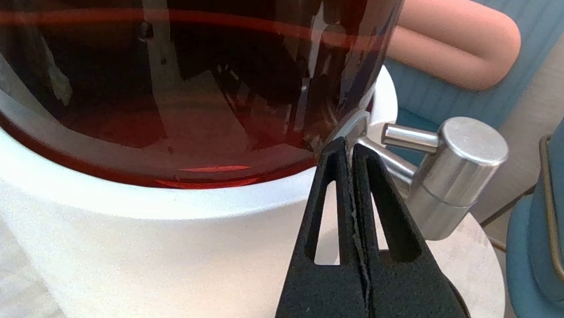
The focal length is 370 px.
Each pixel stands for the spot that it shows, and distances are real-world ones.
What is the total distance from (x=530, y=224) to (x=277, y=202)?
99.9cm

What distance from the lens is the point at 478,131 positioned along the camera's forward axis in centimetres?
12.9

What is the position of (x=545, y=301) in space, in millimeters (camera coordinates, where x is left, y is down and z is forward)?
(-564, 304, 744)

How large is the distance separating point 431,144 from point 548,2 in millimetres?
996

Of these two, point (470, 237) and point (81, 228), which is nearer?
point (81, 228)

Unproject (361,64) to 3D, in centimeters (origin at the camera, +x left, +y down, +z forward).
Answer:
(-3.0, -3.5, 13.6)

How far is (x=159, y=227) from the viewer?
0.416 ft

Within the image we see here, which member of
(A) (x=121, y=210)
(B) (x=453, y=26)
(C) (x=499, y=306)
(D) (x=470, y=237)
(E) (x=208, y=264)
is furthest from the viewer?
(B) (x=453, y=26)

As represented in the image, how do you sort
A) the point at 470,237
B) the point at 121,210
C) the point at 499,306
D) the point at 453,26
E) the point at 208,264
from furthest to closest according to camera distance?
1. the point at 453,26
2. the point at 470,237
3. the point at 499,306
4. the point at 208,264
5. the point at 121,210

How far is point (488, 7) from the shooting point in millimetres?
913

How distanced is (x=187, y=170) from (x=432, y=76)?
1.100m

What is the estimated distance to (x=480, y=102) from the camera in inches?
41.77

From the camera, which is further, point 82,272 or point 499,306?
point 499,306

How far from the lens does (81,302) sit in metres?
0.183

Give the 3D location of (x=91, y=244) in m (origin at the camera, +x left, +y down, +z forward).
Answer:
(0.067, 0.030, 0.137)

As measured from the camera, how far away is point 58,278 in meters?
0.176

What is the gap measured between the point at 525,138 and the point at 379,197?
1.197 m

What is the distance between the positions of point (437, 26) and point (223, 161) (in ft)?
3.290

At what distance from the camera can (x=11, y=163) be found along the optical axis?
0.129m

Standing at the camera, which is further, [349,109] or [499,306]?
[499,306]

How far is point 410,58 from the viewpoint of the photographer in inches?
41.96

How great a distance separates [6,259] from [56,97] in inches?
13.08

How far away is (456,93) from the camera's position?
1078 mm
